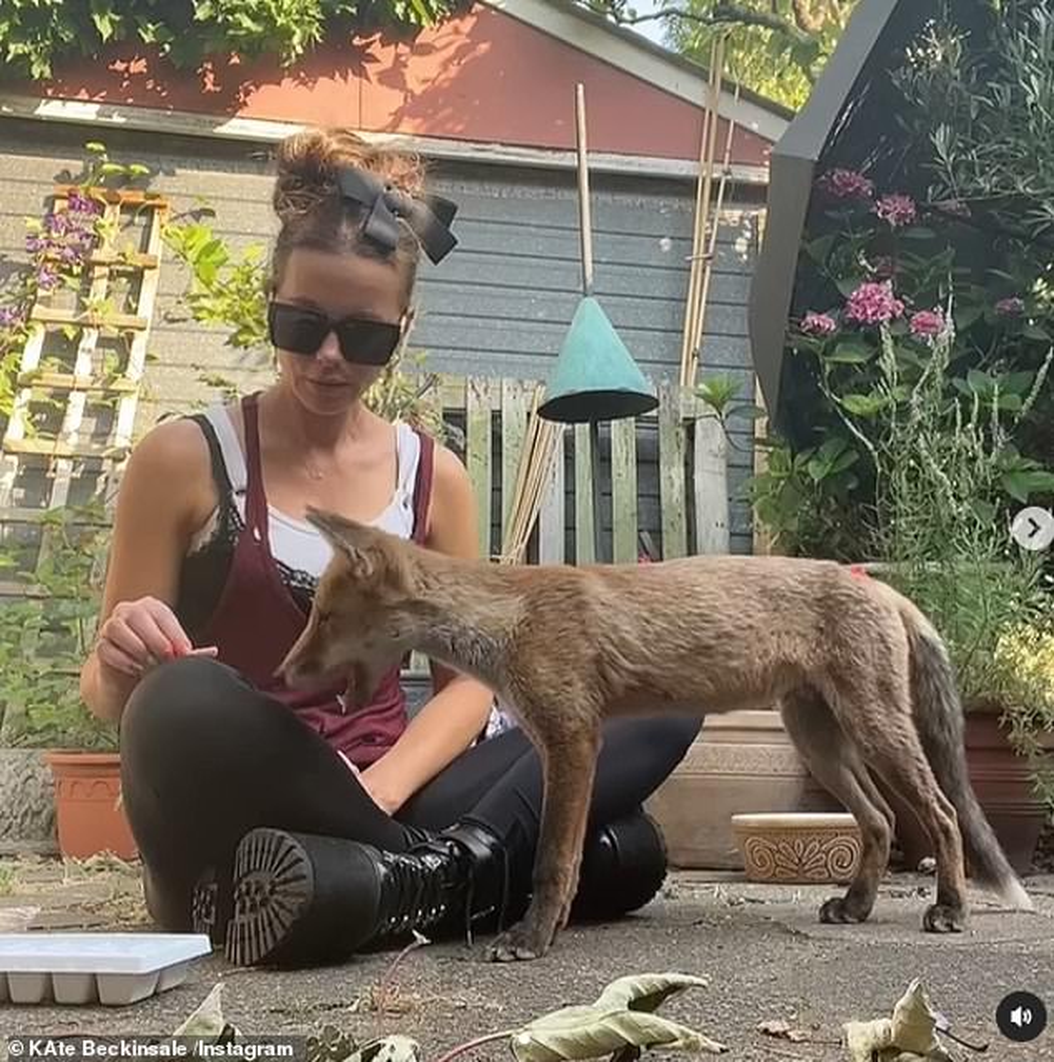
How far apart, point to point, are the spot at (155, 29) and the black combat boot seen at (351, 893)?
about 2.9 ft
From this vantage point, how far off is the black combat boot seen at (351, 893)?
about 7.4 ft
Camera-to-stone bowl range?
about 9.1 ft
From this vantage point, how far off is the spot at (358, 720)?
about 8.2 ft
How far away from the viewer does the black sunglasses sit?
about 7.2 ft
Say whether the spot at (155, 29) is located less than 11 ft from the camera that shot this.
yes
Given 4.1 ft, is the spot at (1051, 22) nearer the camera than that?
no
